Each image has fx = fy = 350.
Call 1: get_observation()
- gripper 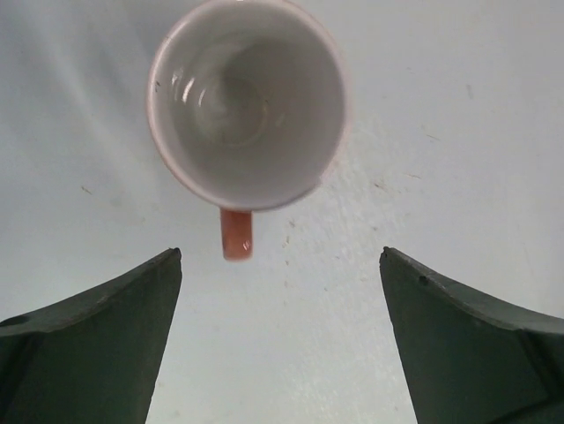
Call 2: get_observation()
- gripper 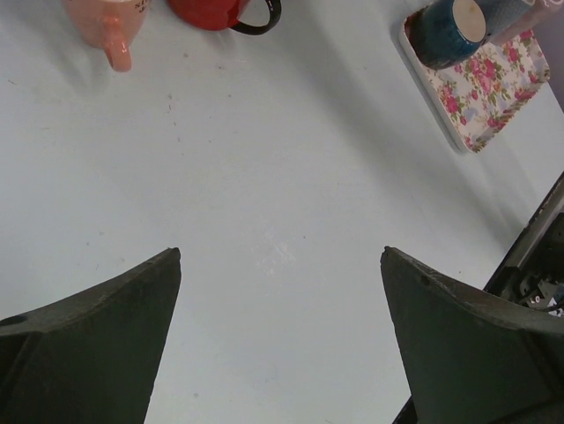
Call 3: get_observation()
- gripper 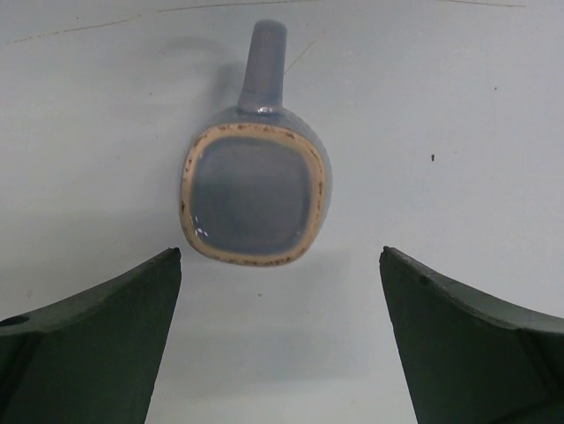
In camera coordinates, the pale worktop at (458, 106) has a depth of 187 millimetres.
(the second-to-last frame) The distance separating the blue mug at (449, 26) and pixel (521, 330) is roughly 472 millimetres.
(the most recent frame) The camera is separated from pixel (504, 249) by 205 millimetres.
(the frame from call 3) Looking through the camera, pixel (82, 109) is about 177 millimetres away.
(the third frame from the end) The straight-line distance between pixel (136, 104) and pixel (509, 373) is 188 millimetres.
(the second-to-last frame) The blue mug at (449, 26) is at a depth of 425 millimetres.
